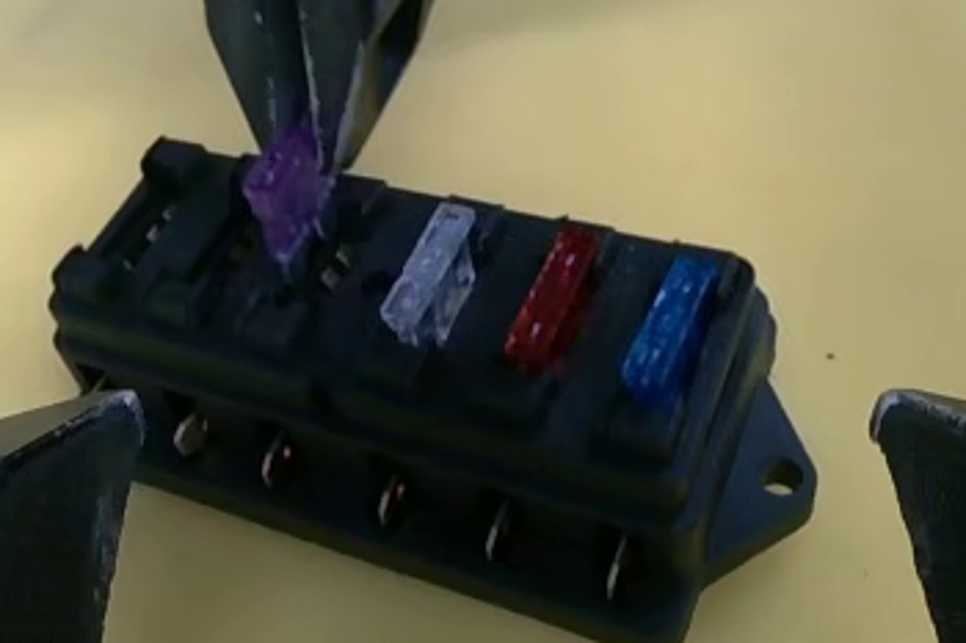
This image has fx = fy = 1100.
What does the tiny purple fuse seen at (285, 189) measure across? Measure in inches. 0.5 inches
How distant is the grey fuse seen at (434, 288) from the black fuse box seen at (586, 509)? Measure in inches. 1.3 inches
